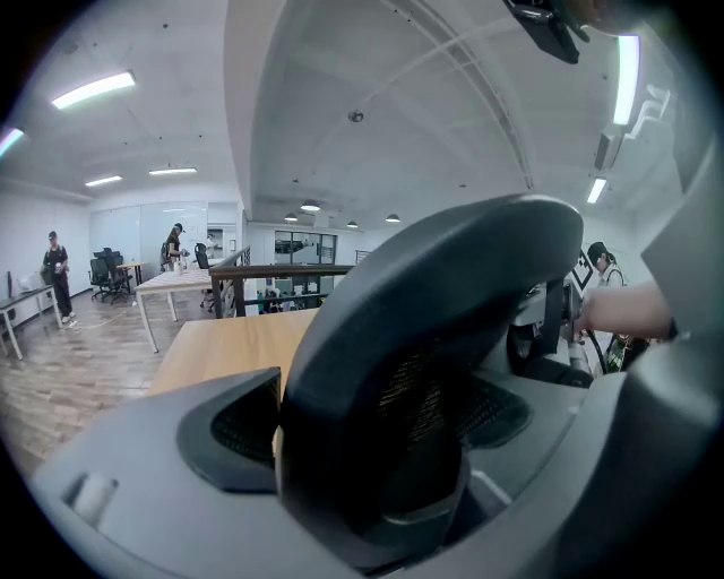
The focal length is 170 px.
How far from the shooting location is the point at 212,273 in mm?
856

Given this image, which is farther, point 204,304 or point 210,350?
point 204,304

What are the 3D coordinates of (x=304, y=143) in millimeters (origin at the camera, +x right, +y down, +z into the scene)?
(-1241, -3114, 2923)

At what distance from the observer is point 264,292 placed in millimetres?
8296

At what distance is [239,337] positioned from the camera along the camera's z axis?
2.290 ft

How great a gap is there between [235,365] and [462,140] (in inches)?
174.44

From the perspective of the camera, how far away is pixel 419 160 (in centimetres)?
348.5

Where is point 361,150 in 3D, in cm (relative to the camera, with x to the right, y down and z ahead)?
(-2.2, -316.0, 333.2)

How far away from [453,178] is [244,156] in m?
4.964

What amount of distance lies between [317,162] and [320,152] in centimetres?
48.9

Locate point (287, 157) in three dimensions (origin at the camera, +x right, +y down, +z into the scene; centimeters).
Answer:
(-184.1, -320.1, 341.4)

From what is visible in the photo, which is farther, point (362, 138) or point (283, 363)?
point (362, 138)

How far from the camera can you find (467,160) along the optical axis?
301.9 cm

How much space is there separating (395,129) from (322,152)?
1.773 metres

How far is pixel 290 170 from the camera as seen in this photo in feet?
13.367

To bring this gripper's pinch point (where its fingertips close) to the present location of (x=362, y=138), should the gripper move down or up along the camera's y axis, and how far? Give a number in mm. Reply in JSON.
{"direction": "up", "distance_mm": 3130}

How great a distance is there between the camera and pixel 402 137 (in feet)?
8.948

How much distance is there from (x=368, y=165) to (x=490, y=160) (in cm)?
301.4

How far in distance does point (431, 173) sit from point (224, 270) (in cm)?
516.8

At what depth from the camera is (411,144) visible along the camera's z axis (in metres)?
2.913

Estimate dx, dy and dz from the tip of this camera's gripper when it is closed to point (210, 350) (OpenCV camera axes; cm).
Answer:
(-65.7, 21.8, 45.2)

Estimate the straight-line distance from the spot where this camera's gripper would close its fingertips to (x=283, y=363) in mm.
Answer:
624

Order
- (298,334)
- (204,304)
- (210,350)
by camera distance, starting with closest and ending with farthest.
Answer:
1. (210,350)
2. (298,334)
3. (204,304)

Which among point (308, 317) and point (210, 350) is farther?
point (308, 317)

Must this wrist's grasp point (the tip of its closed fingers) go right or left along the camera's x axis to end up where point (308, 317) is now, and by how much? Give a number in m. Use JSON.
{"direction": "left", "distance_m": 0.346}

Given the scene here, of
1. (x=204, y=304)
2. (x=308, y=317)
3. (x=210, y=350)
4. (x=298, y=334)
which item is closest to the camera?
(x=210, y=350)

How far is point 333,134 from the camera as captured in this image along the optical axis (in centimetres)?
270.5
